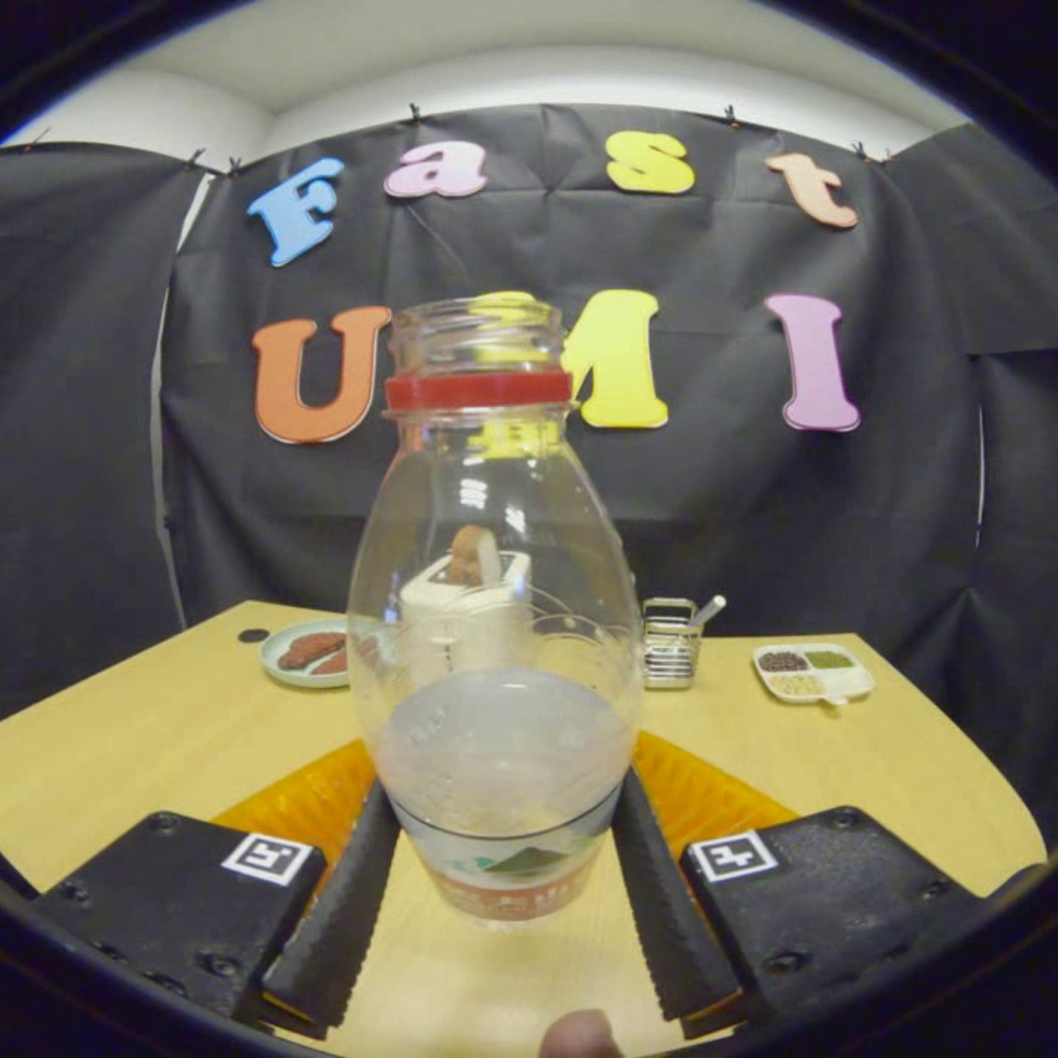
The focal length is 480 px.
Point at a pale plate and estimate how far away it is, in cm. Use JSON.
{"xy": [290, 634], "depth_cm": 68.9}
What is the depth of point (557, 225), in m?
0.747
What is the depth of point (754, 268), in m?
0.666
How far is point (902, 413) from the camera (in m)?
0.628
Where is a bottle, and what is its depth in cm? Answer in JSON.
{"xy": [492, 607], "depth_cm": 8.0}
